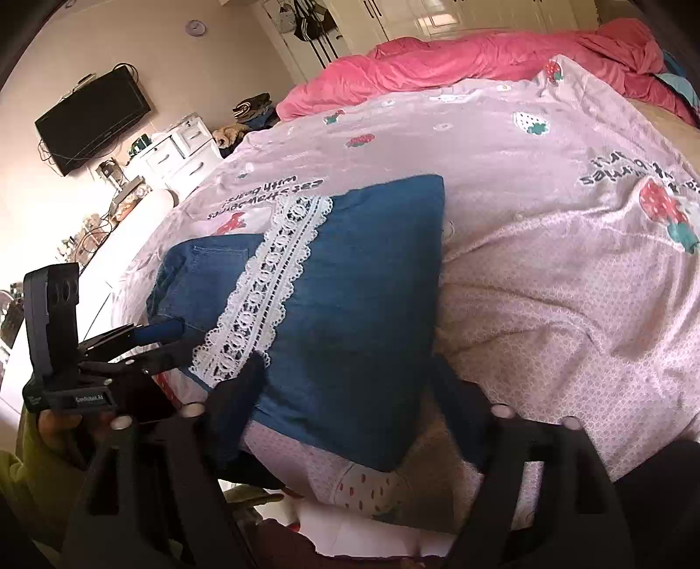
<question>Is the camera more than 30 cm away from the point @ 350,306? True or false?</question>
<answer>false</answer>
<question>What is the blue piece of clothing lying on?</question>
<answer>A bed with a pink strawberry-print cover</answer>
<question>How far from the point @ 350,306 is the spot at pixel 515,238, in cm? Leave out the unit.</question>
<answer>13.3</answer>
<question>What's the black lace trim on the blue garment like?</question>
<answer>The lace is white, with an openwork pattern</answer>
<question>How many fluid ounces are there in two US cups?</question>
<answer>Two US cups hold 16 US fluid ounces.</answer>
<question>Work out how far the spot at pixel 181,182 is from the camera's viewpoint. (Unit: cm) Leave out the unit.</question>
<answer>128.3</answer>
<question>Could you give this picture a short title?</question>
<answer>Folding denim in a bedroom</answer>
